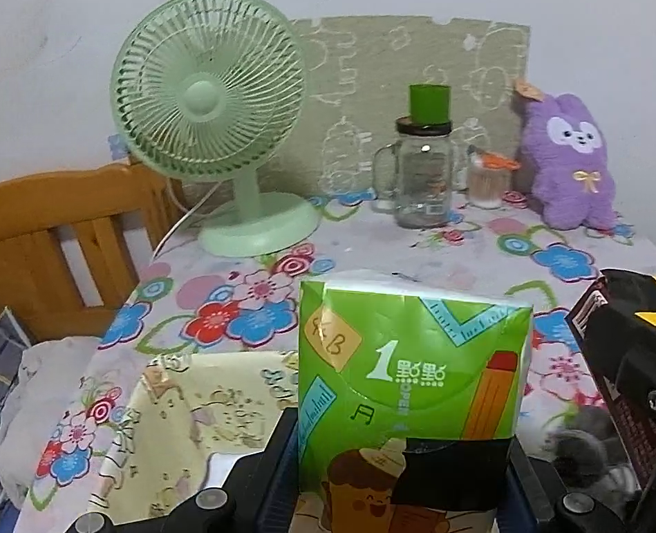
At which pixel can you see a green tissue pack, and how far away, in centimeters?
[410, 414], 8.4 centimeters

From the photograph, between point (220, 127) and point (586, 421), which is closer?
point (586, 421)

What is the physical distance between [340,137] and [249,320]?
353 millimetres

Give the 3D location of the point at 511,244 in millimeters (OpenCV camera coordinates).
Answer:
(234, -32, 509)

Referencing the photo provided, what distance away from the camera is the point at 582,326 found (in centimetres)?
11.0

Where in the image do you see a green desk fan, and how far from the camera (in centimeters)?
(211, 115), 40.6 centimeters

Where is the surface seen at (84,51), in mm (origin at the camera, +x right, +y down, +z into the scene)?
(-420, -366, 565)

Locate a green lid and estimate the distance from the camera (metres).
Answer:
(429,105), 0.488 metres

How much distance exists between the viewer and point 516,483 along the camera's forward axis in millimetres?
75

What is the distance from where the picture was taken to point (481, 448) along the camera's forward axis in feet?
0.26

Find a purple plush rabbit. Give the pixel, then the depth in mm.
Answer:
(569,164), 518 mm

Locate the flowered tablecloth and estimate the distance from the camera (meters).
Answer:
(248, 310), 0.441 meters

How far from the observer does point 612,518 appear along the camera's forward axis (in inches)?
2.19

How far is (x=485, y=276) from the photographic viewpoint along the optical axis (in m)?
0.45

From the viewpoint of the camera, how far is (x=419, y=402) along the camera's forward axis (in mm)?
84

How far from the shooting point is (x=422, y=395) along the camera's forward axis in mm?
84

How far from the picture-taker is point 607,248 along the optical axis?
1.595 ft

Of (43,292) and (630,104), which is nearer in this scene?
(630,104)

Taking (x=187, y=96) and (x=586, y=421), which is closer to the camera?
(x=586, y=421)

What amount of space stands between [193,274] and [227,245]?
0.204ft

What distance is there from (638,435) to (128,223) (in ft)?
2.58

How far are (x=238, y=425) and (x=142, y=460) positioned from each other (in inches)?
2.79

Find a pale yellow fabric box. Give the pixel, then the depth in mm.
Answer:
(179, 421), 239 mm
